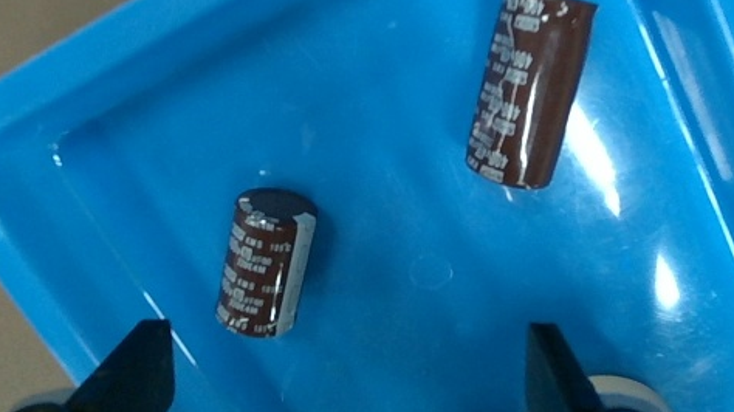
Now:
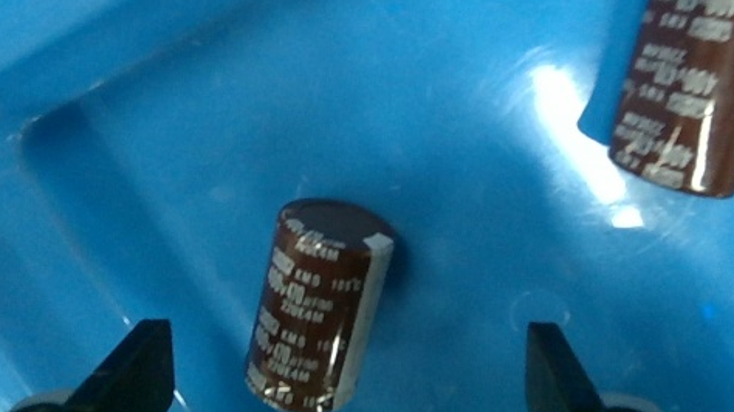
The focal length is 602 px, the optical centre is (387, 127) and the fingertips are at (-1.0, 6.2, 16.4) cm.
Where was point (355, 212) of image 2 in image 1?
[290, 198]
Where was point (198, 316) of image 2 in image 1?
[185, 272]
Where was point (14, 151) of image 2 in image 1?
[52, 154]
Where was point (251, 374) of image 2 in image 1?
[219, 310]
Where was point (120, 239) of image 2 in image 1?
[128, 215]
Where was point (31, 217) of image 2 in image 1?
[65, 201]
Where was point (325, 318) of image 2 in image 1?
[266, 270]
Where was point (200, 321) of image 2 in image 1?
[186, 275]
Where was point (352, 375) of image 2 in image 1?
[289, 310]
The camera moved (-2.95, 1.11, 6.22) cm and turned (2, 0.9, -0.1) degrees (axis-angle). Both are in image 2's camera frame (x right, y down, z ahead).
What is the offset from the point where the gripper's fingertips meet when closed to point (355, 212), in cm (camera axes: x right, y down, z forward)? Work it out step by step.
Match in image 1: (290, 198)
Lens distortion: small
Without the rotation = (290, 198) rotated by (-2, -0.9, 0.1) degrees = (280, 219)
Parallax in x = 280 - 355 = -75 px
Pixels from centre = 280 - 387 = -107 px
Depth = (focal length * move right - pixels from centre * move ahead) / parallax = (602 * (-2.95) - (-107) * 6.22) / (-75) = (-1775.9 - (-665.54)) / (-75) = -1110.36 / (-75) = 14.8 cm
Right of the camera = (x - centre x) * depth / focal length = (355 - 387) * 14.8 / 602 = -0.8 cm
Down from the camera = (y - centre y) * depth / focal length = (212 - 127) * 14.8 / 602 = 2.1 cm
Offset = (right, down, depth) - fingertips = (-0.8, 2.1, 14.8) - (-1.0, 6.2, 16.4) = (0.2, -4.1, -1.6) cm
Would closing now pinch that exact spot? no
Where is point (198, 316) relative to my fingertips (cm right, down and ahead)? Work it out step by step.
Match in image 1: (185, 272)
Lens distortion: small
Without the rotation = (185, 272) rotated by (-2, -0.9, 0.1) degrees = (172, 295)
Parallax in x = 172 - 198 = -26 px
Pixels from centre = 172 - 387 = -215 px
Depth = (focal length * move right - pixels from centre * move ahead) / parallax = (602 * (-2.95) - (-215) * 6.22) / (-26) = (-1775.9 - (-1337.3)) / (-26) = -438.6 / (-26) = 16.9 cm
Right of the camera = (x - centre x) * depth / focal length = (198 - 387) * 16.9 / 602 = -5.3 cm
Down from the camera = (y - centre y) * depth / focal length = (316 - 127) * 16.9 / 602 = 5.3 cm
Offset = (right, down, depth) - fingertips = (-5.3, 5.3, 16.9) - (-1.0, 6.2, 16.4) = (-4.3, -0.9, 0.5) cm
Would closing now pinch that exact spot? maybe
